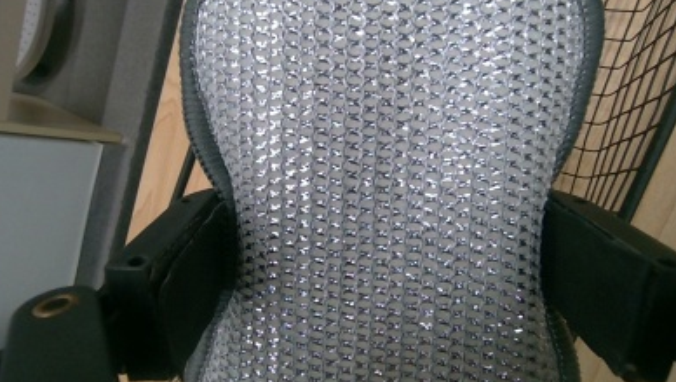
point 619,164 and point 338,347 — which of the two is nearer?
point 338,347

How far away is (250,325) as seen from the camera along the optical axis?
0.083m

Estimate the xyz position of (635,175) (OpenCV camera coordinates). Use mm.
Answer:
(138, -7, 175)

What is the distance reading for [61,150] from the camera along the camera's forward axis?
114.3 cm

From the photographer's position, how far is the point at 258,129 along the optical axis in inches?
3.04

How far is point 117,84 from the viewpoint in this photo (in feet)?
4.177

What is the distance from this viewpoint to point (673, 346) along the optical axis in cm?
6.2

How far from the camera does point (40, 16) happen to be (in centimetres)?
130.6

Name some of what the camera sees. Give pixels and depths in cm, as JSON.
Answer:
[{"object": "scrubber", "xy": [385, 187], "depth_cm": 7.8}]

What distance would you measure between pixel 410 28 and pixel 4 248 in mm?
1487

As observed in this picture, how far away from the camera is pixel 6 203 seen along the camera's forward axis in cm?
108.4

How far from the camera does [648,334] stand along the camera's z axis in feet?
0.201

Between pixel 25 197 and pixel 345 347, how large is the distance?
1.396 m

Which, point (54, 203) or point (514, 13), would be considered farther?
point (54, 203)

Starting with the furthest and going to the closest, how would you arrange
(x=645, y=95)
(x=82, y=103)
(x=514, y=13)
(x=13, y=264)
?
(x=82, y=103) > (x=13, y=264) > (x=645, y=95) > (x=514, y=13)

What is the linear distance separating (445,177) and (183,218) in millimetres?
53

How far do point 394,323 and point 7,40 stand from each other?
57.34 inches

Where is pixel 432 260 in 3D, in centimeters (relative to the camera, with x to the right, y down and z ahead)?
(2.0, 1.4, 7.9)
